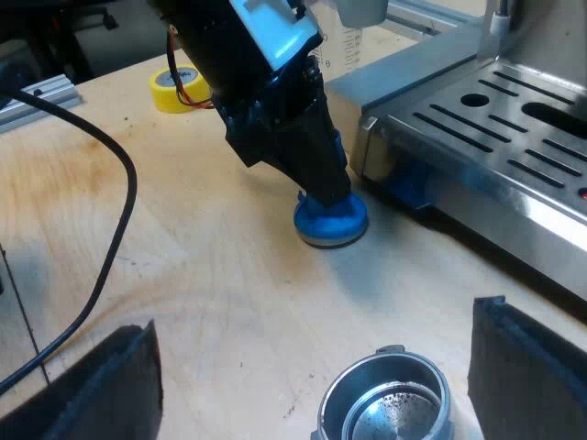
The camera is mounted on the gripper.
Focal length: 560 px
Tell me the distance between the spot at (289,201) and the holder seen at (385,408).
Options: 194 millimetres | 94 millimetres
194 millimetres
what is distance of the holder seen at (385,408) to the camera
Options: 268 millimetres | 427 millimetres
268 millimetres
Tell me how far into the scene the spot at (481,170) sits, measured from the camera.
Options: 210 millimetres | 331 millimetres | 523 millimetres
331 millimetres
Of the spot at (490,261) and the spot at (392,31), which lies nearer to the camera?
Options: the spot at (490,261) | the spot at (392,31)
the spot at (490,261)
